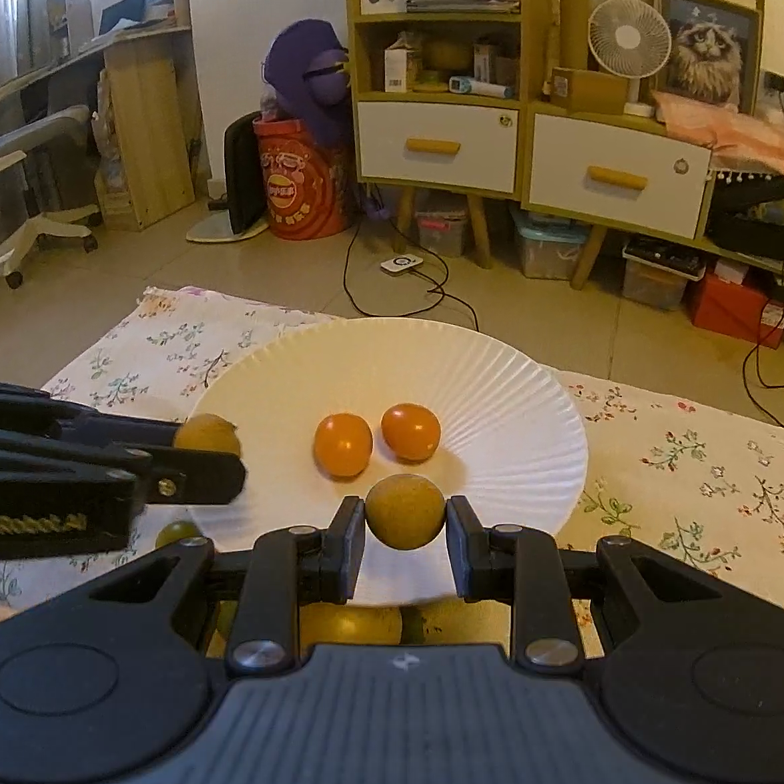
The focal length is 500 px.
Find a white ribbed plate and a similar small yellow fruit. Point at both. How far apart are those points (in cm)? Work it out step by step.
White ribbed plate: at (488, 381), depth ≈ 29.7 cm
Similar small yellow fruit: at (406, 512), depth ≈ 14.3 cm
Gap across the image ≈ 6.6 cm
Depth gap = 29.7 - 14.3 = 15.4 cm
Straight-line distance = √(gap across the image² + depth gap²) = √(6.6² + 15.4²) = 16.8 cm
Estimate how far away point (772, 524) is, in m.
0.23
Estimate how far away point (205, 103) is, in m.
1.41
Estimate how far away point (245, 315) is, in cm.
41.0
